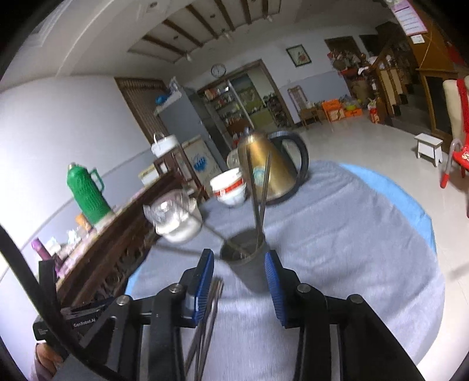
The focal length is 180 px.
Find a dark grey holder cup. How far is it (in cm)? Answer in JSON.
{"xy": [249, 269], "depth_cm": 26.2}
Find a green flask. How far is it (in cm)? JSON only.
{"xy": [88, 197], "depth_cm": 59.3}
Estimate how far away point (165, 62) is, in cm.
265.3
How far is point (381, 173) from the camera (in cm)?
124.5
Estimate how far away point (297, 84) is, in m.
3.531
